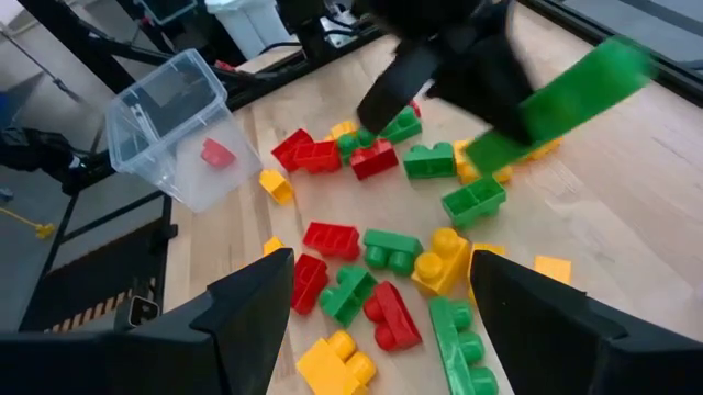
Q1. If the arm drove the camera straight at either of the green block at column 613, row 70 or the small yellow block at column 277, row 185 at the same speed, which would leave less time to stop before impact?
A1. The green block

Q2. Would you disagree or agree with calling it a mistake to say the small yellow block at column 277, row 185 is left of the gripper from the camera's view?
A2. Disagree

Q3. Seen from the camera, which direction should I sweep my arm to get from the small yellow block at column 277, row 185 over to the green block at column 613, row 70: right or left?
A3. Right

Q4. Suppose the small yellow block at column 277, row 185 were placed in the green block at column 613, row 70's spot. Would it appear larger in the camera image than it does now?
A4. Yes

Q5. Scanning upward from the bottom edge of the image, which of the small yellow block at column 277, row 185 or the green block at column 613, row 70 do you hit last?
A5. The green block

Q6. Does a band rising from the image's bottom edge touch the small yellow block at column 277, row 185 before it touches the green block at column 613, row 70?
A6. Yes

